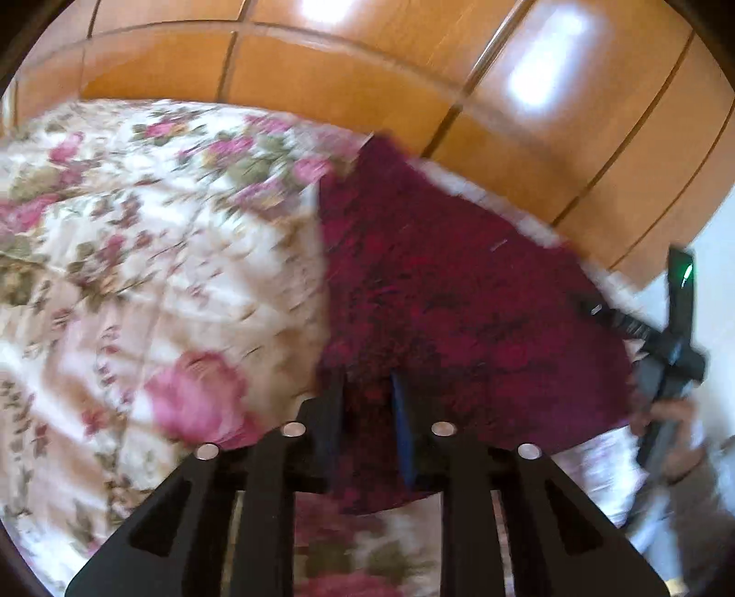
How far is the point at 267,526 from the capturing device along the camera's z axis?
4.2 centimetres

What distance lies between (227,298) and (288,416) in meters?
0.081

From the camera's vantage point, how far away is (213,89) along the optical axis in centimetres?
32.2

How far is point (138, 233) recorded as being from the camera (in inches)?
6.06

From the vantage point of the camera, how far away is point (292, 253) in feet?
0.669

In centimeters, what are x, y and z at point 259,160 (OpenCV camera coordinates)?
(-10.9, -15.0, 24.7)

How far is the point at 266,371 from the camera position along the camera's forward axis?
14.7cm

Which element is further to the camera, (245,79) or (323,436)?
(245,79)

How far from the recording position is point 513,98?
35.0cm

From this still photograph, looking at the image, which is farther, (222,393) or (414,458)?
(222,393)

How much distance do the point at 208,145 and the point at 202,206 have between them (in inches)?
4.15

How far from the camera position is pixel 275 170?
246 millimetres

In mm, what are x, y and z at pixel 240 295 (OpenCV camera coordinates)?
(-80, -7, 167)

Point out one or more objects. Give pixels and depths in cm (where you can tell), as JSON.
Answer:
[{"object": "dark magenta patterned garment", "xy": [459, 294]}, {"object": "glossy wooden wardrobe", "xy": [413, 92], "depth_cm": 36.4}, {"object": "floral bedspread", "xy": [137, 256], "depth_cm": 14.5}]

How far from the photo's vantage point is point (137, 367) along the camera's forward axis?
0.111 m

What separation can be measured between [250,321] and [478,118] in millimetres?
494

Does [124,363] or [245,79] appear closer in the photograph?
[124,363]

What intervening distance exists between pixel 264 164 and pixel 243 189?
49mm
